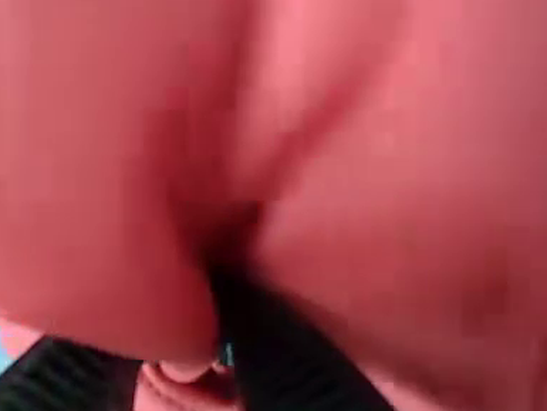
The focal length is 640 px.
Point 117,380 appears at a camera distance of 10.2 centimetres.
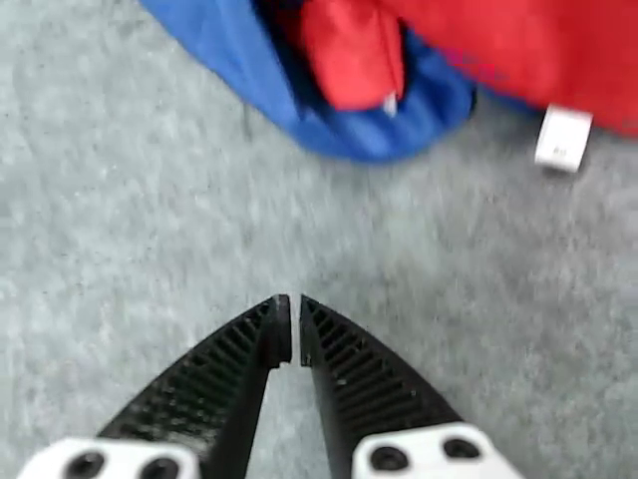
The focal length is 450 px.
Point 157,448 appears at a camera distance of 7.4 centimetres.
